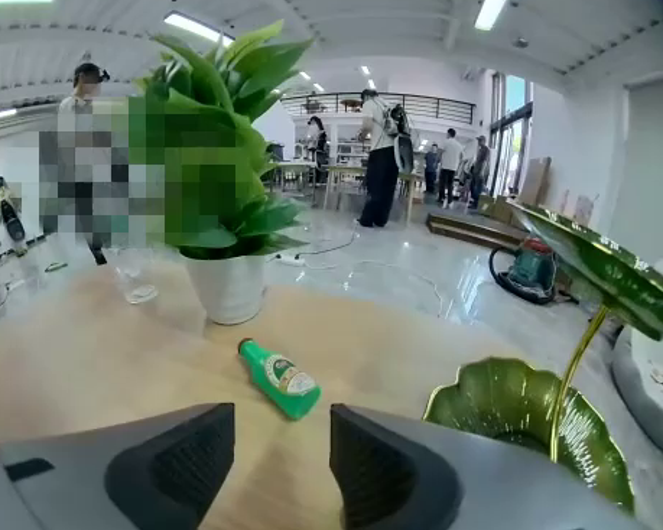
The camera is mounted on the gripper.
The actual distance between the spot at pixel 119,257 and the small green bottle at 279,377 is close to three hundred ninety-nine millimetres.
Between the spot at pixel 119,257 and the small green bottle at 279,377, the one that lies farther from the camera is the spot at pixel 119,257.
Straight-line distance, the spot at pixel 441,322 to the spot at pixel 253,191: three hundred three millimetres.
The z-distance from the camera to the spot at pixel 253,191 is two hundred fifteen millimetres.
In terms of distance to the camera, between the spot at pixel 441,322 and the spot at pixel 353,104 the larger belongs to the spot at pixel 353,104.
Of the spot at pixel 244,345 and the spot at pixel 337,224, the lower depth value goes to the spot at pixel 244,345.
